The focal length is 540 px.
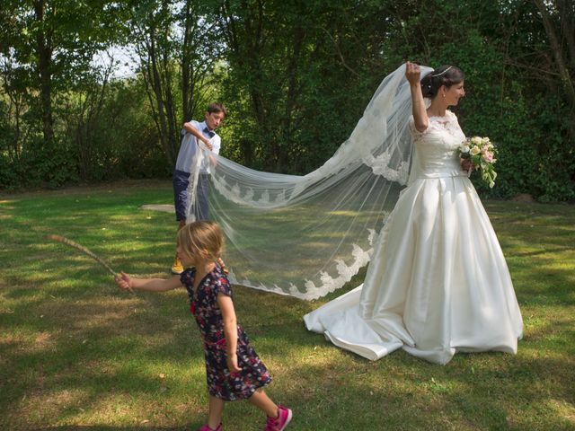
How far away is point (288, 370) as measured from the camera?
159 inches

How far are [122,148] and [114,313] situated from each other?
15327 mm

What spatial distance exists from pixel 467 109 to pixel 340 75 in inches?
153

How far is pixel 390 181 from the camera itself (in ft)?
16.7

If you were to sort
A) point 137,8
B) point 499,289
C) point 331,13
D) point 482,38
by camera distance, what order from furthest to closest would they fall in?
point 137,8 > point 331,13 > point 482,38 > point 499,289

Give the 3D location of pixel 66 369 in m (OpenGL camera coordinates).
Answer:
(-1.68, -1.17, -4.12)

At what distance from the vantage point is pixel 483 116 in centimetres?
1246

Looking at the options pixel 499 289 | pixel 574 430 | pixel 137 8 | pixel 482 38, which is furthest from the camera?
pixel 137 8

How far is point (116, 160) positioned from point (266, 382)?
706 inches

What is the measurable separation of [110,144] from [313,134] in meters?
8.18

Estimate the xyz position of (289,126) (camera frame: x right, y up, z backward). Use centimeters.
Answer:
(7, 264, -1596)

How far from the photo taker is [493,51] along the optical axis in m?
12.2

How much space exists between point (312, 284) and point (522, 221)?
6.15 m

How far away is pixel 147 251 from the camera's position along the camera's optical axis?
795 centimetres

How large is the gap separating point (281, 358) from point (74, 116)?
16956mm

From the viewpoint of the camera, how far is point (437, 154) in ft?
14.8

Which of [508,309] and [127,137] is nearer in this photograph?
[508,309]

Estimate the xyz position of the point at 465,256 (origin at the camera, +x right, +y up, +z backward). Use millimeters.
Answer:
(1428, -327, -4332)

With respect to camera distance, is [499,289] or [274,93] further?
[274,93]

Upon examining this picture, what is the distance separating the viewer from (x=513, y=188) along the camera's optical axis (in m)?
12.6

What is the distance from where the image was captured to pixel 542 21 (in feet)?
40.2

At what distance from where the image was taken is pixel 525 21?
12609mm

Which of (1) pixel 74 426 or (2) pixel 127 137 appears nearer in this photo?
(1) pixel 74 426
